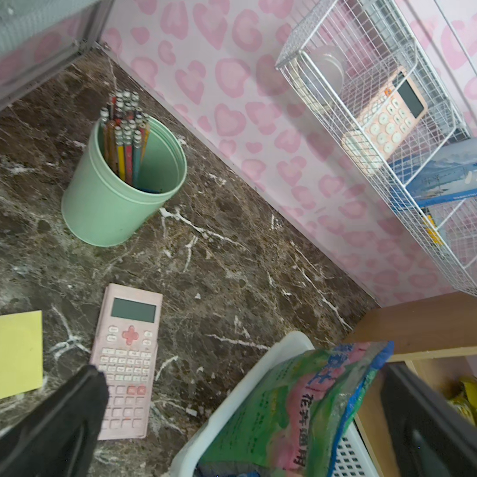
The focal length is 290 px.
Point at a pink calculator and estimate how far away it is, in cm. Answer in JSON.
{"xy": [124, 350], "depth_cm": 36.5}
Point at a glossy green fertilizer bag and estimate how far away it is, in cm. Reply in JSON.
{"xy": [281, 434], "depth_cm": 28.5}
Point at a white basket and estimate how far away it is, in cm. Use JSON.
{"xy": [293, 344], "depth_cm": 43.3}
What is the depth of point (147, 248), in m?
0.454
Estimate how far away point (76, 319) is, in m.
0.360
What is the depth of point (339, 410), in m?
0.263
